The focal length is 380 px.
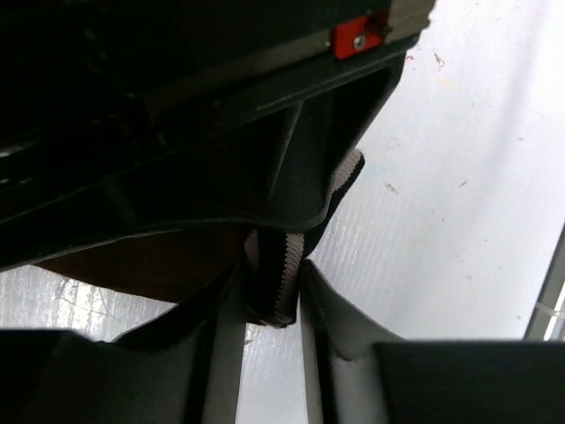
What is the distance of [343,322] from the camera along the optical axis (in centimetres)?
8.4

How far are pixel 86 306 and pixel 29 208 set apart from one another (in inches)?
4.32

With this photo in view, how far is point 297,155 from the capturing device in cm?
9.9

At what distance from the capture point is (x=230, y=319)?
10.4 cm

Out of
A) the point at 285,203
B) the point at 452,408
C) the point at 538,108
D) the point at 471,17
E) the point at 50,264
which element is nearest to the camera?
the point at 452,408

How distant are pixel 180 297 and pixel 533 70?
193 mm

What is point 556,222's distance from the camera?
8.10 inches

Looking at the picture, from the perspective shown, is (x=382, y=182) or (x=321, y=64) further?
(x=382, y=182)

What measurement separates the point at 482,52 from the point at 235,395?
17.5cm

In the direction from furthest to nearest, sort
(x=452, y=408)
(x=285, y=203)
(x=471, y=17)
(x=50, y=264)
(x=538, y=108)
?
(x=538, y=108)
(x=471, y=17)
(x=50, y=264)
(x=285, y=203)
(x=452, y=408)

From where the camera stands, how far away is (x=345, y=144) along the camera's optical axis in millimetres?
98

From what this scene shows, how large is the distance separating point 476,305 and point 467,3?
5.80 inches

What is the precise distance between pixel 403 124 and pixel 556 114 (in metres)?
0.09

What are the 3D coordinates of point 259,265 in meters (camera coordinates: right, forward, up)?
(-0.008, 0.134, -0.019)

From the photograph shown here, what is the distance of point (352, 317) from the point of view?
3.45 inches

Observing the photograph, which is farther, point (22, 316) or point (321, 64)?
point (22, 316)

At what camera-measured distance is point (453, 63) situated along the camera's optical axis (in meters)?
0.17

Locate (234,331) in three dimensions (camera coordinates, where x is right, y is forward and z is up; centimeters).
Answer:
(-1.4, 11.0, -3.5)

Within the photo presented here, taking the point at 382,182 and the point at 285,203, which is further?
the point at 382,182

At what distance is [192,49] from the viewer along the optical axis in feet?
0.14

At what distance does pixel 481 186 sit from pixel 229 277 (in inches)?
5.43

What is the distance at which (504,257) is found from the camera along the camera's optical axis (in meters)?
0.20

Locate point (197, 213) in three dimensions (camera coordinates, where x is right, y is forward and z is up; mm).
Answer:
(-20, 90, 0)
